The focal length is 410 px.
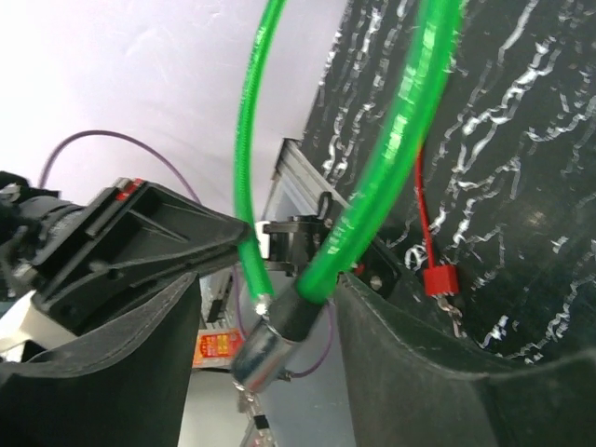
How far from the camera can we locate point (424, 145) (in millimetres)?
519

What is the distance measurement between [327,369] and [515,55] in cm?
50.8

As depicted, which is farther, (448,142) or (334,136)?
(334,136)

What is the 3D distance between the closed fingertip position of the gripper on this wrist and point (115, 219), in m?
0.141

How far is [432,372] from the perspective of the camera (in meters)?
0.063

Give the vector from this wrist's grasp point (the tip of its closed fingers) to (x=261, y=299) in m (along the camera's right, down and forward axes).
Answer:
(-0.006, 0.015, 0.038)

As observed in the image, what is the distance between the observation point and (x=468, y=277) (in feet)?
1.474

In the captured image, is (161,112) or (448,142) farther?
(161,112)

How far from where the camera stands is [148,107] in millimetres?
693

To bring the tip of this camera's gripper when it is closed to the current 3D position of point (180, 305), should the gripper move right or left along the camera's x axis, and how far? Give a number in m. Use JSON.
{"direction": "left", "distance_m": 0.022}

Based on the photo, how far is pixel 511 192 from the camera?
415 millimetres

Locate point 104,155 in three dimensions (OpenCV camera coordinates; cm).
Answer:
(-35.1, -12.3, 71.1)

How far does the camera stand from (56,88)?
62.0 centimetres

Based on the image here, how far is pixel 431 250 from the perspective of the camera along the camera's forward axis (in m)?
0.489

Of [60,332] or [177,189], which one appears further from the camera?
[177,189]

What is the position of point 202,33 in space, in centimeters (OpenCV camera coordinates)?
(-15.9, -31.5, 65.9)

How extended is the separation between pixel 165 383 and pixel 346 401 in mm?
577

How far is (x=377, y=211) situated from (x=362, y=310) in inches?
1.81

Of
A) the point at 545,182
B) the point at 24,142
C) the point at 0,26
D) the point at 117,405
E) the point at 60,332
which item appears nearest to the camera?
the point at 117,405

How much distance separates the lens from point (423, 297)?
0.508m

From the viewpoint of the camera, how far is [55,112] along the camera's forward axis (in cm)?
63.9

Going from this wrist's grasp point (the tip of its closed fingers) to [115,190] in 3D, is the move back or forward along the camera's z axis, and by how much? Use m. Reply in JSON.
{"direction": "forward", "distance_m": 0.105}

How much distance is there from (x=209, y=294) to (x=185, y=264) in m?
0.945

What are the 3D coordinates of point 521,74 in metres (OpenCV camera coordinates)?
(0.222, -0.148, 0.414)

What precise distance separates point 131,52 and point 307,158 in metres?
0.352

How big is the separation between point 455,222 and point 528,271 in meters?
0.097

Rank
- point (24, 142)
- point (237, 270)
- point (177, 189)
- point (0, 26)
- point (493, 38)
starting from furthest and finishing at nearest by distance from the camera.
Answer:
point (237, 270) > point (177, 189) > point (24, 142) > point (0, 26) > point (493, 38)
